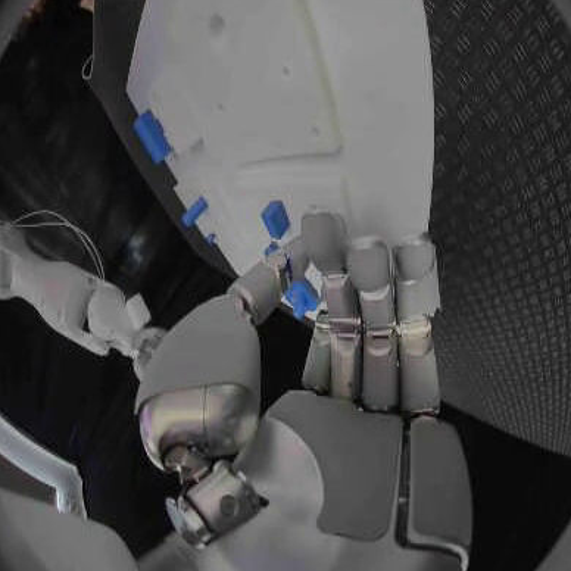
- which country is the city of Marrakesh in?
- Marrakesh is in Morocco.
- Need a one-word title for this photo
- Grip
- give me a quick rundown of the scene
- A grey, jointed robot hand is in the foreground, with its fingers and thumb at the near end of a large pale panel that has small blue pieces along one side. Another pale robotic limb reaches in from the left. The background is mostly dark, with a patterned dark surface on the right.
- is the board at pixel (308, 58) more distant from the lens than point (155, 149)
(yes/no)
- no
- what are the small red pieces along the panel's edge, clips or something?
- They're blue, possibly clips.
